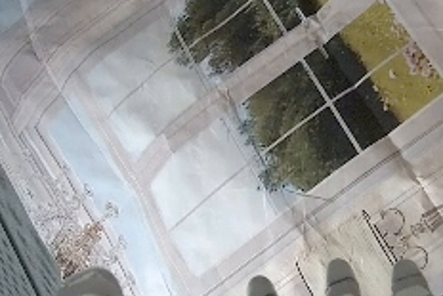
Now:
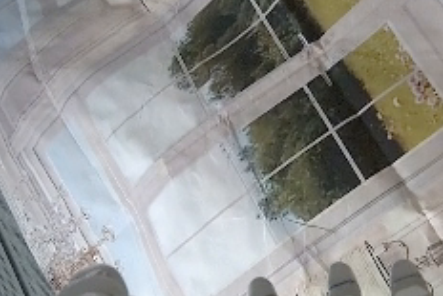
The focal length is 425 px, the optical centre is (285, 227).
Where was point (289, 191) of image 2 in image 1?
[288, 163]
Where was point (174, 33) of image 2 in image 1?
[173, 9]
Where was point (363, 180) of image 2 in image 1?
[360, 150]
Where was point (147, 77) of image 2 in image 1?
[147, 53]
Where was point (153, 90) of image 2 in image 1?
[153, 66]
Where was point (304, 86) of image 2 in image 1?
[302, 60]
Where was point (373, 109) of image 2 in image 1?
[369, 81]
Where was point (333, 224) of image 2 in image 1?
[331, 194]
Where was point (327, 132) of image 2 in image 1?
[324, 105]
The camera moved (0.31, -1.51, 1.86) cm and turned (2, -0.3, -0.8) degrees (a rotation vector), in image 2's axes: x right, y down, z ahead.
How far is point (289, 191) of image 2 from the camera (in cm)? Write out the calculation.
Same point in image 1: (288, 163)
Lens distortion: small, but non-square pixels can throw off triangulation
Depth by eye ≈ 53.1 cm
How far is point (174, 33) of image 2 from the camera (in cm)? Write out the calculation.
Same point in image 1: (173, 9)
Lens distortion: small, but non-square pixels can throw off triangulation
Depth by eye ≈ 62.4 cm
